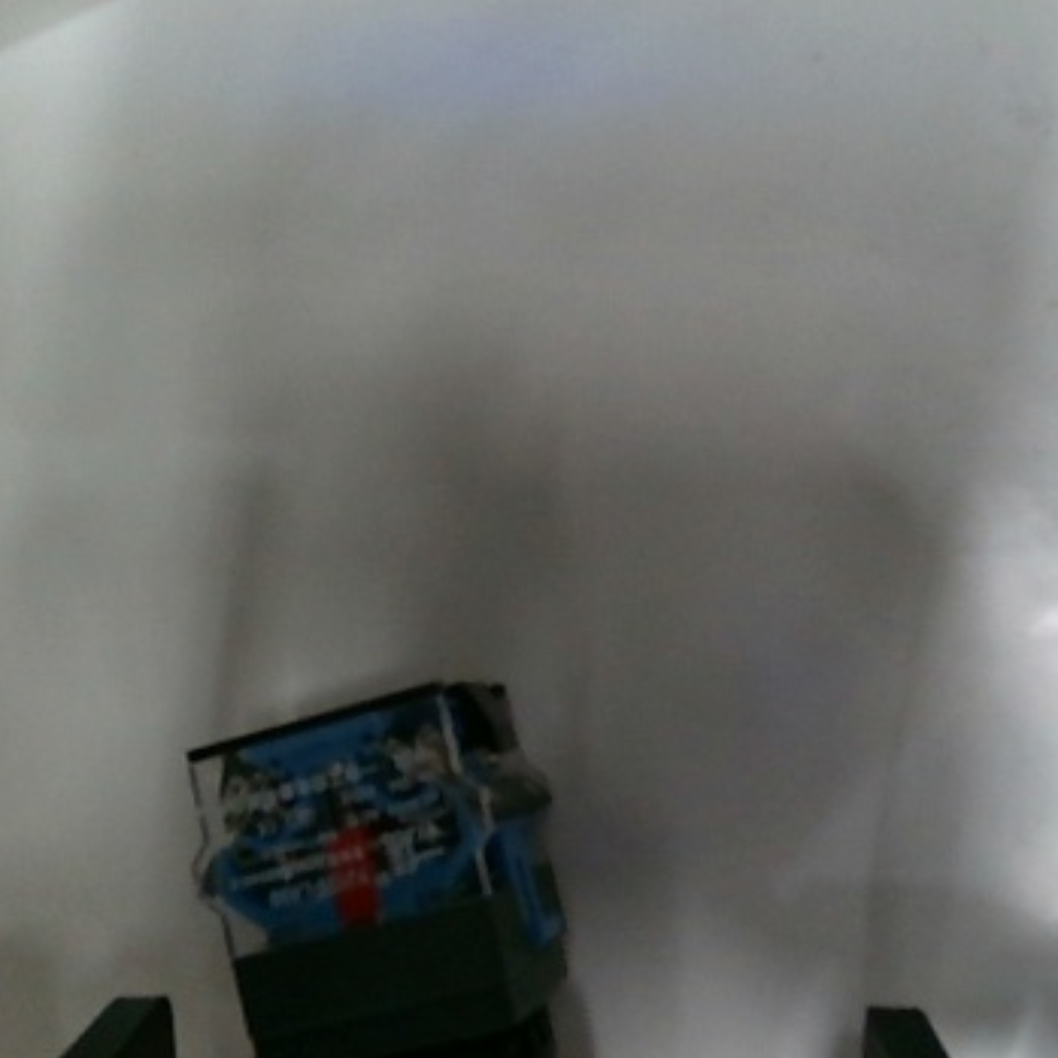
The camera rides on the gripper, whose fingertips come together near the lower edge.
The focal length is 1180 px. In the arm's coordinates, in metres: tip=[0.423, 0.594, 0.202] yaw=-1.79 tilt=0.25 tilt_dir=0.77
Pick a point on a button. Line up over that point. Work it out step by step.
Button: pixel (395, 1001)
Going straight down, the gripper lands at: (530, 1034)
Error right in the picture ≈ -0.005 m
Error up in the picture ≈ 0.015 m
Picture right, in the arm's axes = (cos(yaw), sin(yaw)) = (cos(-1.79), sin(-1.79)) = (-0.217, -0.976)
Picture up, in the arm's axes = (-sin(yaw), cos(yaw)) = (0.976, -0.217)
Move = error right × picture right + error up × picture up = -0.005 × (-0.217, -0.976) + 0.015 × (0.976, -0.217) = (0.016, 0.002) m
Target = tip + move = (0.423, 0.594) + (0.016, 0.002) = (0.439, 0.596) m
Distance to move = √(0.016² + 0.002²) = 0.016 m
Lined up already (within 0.02 m)? 0.016 < 0.02, so yes
